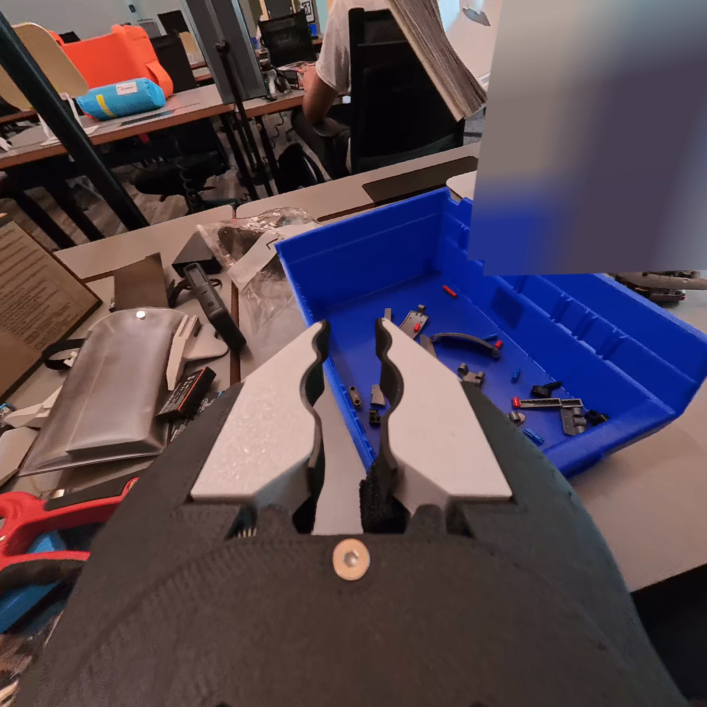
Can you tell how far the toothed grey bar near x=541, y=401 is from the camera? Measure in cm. approx. 26.3 cm
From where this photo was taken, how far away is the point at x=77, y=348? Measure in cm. approx. 37.8 cm
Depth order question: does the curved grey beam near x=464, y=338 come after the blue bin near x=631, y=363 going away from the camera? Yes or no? yes
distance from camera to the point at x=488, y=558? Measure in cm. approx. 4.9 cm
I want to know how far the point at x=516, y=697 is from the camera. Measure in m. approx. 0.037 m
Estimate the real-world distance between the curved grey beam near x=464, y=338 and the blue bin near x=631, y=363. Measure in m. approx. 0.137 m
